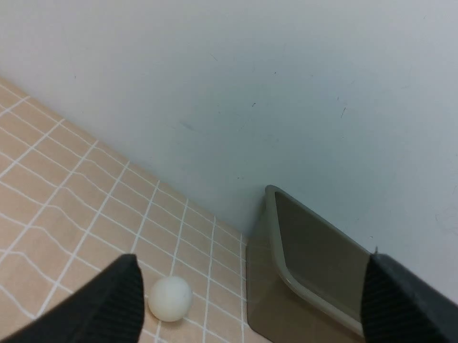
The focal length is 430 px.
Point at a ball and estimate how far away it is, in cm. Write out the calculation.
Pixel: (171, 294)
Edge pixels: (170, 276), (170, 321)
Span in the image = 321 - 276 = 45 px
True span ≈ 3.9 cm
Distance from the camera = focal length · true span / span in the image = 430 · 3.9 / 45 = 37.3 cm
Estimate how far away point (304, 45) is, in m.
0.538
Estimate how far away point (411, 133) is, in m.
0.595
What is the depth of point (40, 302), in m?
0.323
